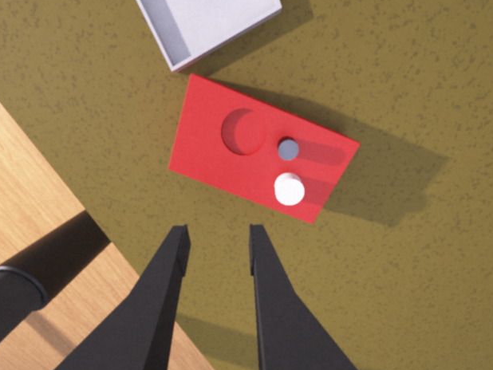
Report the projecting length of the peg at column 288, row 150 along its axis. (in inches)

0.7

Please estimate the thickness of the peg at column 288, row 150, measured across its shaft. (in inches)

0.6

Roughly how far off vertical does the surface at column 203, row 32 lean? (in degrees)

90

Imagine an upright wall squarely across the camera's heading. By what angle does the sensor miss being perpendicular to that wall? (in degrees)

21

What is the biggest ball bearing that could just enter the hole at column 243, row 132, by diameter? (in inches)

1.5

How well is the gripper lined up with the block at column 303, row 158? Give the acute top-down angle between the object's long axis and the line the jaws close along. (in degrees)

21

